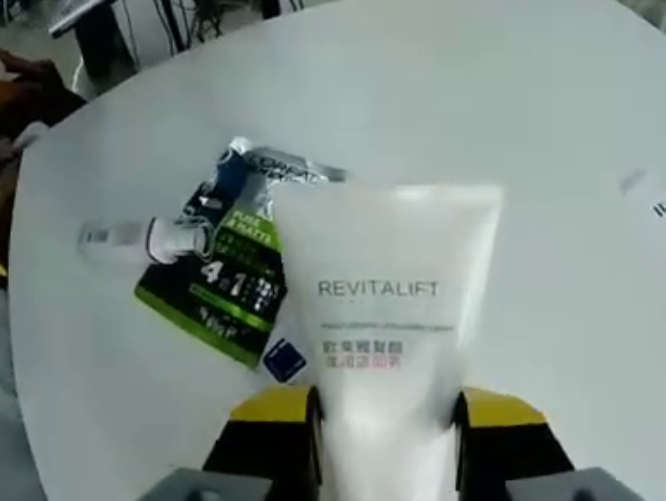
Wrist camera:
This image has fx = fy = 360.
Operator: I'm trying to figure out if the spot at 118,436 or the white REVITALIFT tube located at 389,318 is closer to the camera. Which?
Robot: white REVITALIFT tube located at 389,318
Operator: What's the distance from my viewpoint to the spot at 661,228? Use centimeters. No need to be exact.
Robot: 23
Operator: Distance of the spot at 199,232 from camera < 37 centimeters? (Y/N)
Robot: Y
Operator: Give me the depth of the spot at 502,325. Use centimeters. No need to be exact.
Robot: 21
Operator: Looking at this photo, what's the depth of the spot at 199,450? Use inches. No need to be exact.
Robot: 8
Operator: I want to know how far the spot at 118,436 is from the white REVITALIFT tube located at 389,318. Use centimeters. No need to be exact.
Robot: 23
